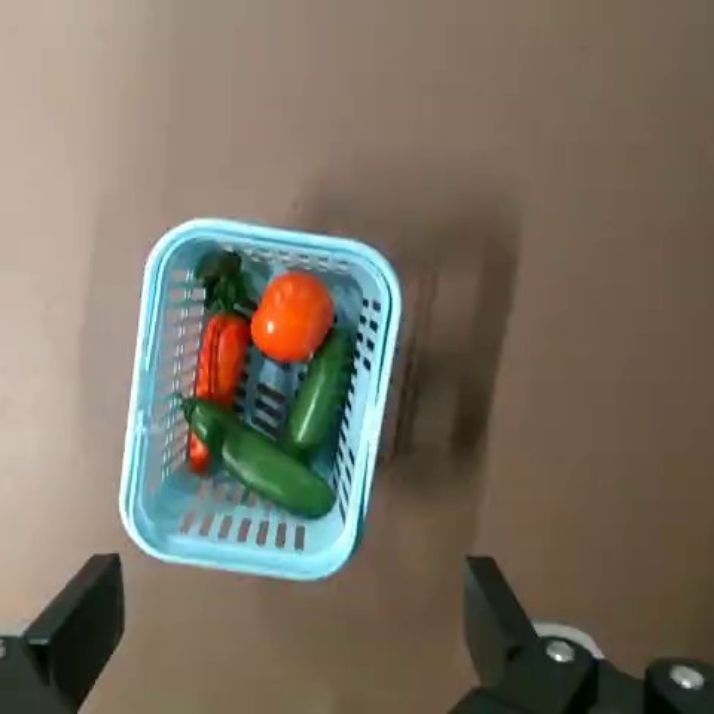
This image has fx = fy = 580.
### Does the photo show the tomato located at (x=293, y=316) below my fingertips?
no

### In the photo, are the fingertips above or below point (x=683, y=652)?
above

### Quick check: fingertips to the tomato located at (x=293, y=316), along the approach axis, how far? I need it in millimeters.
about 373 mm

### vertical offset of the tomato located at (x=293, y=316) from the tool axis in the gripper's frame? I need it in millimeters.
up by 51 mm

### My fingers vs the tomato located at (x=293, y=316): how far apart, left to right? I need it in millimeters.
left by 25 mm

